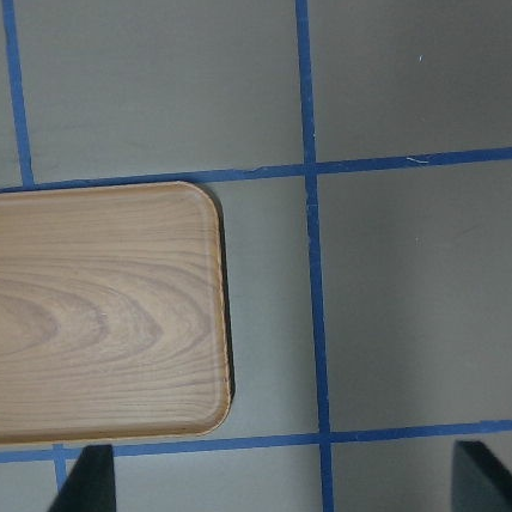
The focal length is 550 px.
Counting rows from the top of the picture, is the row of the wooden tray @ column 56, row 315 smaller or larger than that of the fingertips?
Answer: smaller
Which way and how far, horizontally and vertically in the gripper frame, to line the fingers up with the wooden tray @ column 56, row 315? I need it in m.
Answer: left: 0.175 / down: 0.031
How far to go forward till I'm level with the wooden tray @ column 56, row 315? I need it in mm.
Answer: 330
